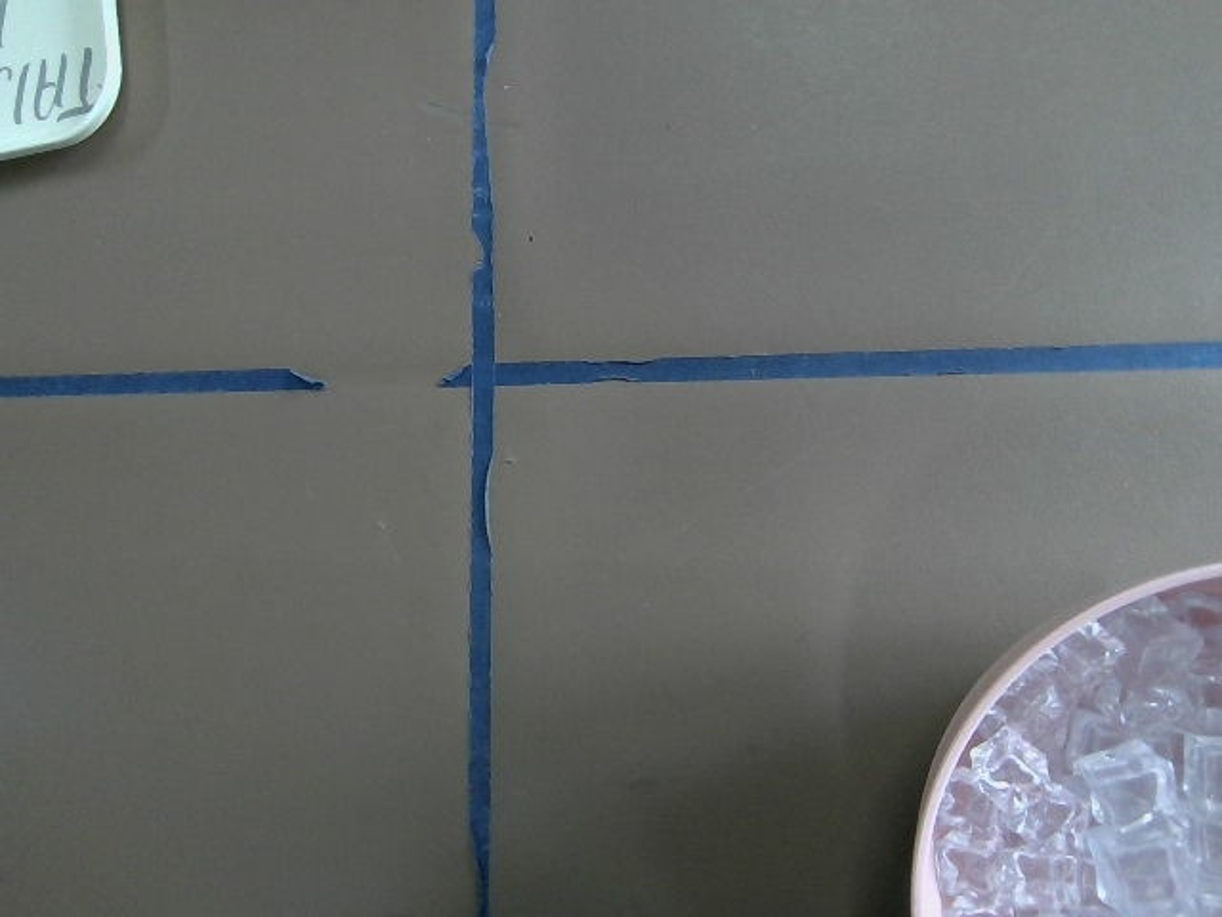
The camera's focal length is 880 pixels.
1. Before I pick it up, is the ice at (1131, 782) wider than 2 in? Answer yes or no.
no
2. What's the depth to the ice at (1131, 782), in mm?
Its depth is about 283 mm.
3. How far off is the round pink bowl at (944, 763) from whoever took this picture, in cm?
Maybe 25.2 cm.
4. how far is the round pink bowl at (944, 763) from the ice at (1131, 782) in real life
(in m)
About 0.080 m, straight-line.
